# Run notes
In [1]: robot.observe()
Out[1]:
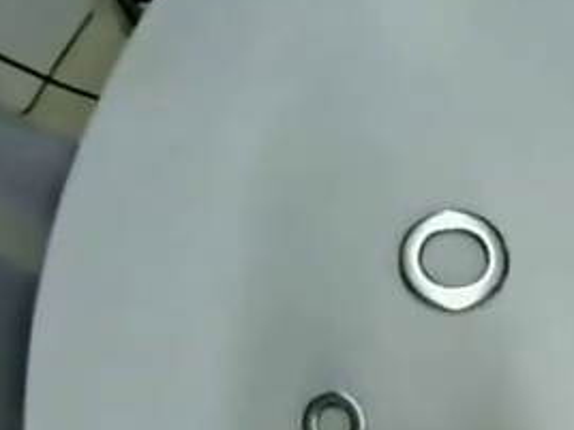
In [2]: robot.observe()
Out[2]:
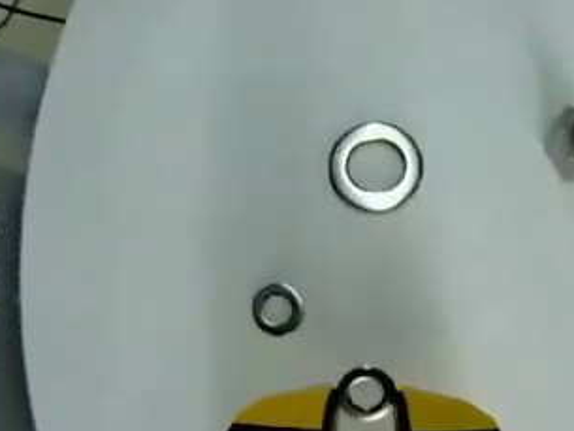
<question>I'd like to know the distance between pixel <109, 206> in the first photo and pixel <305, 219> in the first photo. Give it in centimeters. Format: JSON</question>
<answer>{"result_cm": 9.8}</answer>
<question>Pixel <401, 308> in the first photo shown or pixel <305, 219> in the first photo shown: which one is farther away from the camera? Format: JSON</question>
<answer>{"result": "pixel <305, 219> in the first photo shown"}</answer>
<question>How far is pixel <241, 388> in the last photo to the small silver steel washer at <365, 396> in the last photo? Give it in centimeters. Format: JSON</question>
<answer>{"result_cm": 4.6}</answer>
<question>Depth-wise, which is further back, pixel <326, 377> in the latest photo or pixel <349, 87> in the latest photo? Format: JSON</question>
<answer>{"result": "pixel <349, 87> in the latest photo"}</answer>
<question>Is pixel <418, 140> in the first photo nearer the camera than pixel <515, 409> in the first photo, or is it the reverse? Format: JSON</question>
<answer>{"result": "pixel <515, 409> in the first photo"}</answer>
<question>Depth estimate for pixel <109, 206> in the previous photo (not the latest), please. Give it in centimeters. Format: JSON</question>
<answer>{"result_cm": 20.2}</answer>
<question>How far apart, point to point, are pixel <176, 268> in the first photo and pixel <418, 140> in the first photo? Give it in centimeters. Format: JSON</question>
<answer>{"result_cm": 10.4}</answer>
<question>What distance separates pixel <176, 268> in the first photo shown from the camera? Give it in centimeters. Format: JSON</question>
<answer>{"result_cm": 17.1}</answer>
